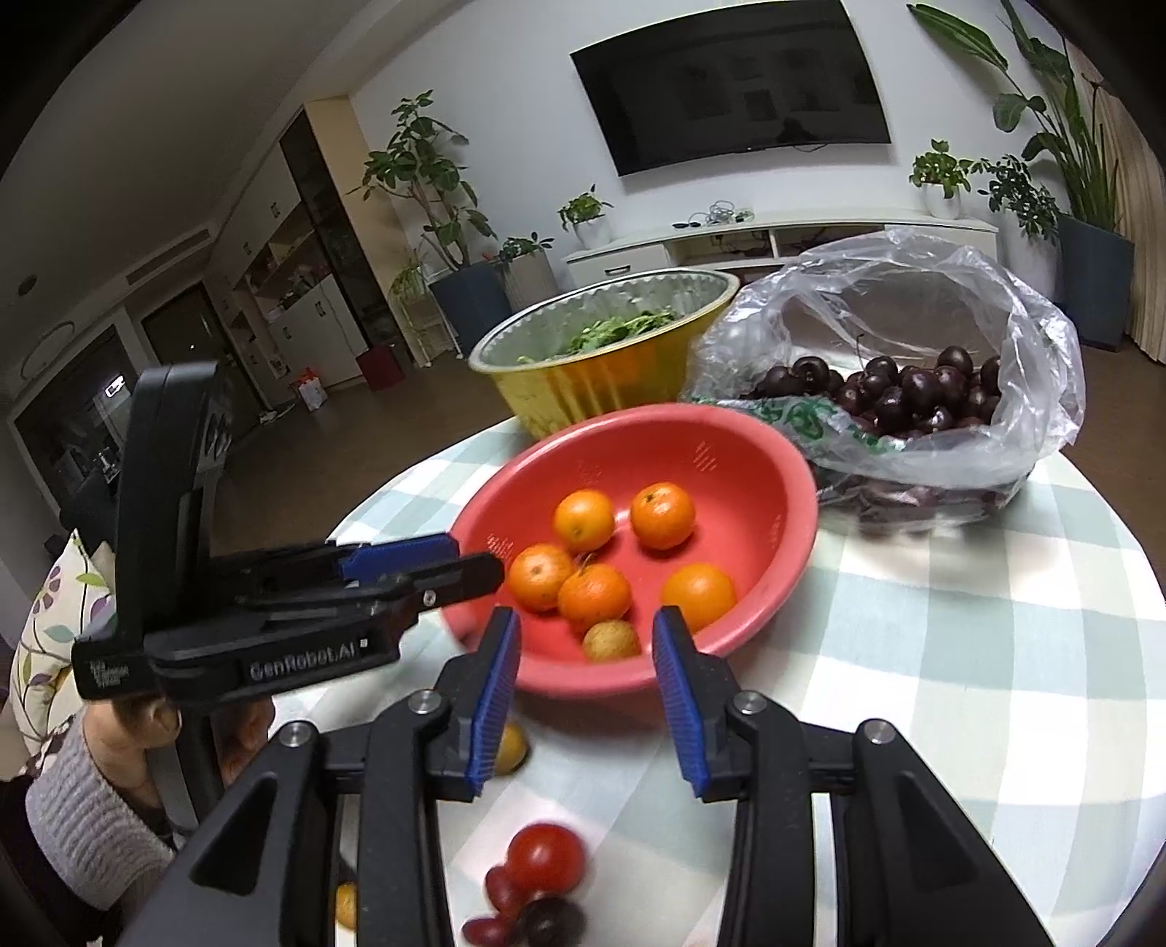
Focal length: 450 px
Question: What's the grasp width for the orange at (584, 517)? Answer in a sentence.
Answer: That'd be about 0.037 m.

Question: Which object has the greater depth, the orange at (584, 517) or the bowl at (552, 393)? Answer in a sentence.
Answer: It's the bowl.

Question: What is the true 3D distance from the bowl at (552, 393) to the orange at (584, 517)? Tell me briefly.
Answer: Looks like 0.105 m.

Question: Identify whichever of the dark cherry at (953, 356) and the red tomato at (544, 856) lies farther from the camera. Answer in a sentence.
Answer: I'd go with the dark cherry.

